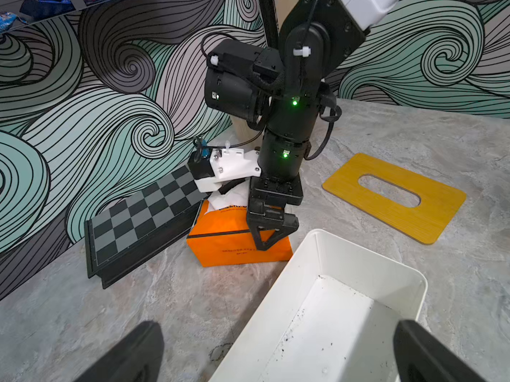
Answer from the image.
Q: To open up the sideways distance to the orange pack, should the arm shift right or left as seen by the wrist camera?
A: Right
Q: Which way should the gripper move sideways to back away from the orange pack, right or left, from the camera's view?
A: Right
